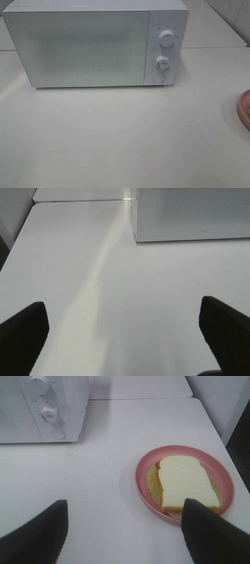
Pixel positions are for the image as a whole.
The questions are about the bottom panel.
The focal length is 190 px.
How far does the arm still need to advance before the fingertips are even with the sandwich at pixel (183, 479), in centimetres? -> Approx. 25.4 cm.
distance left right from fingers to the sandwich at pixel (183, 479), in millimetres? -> Right by 125 mm.
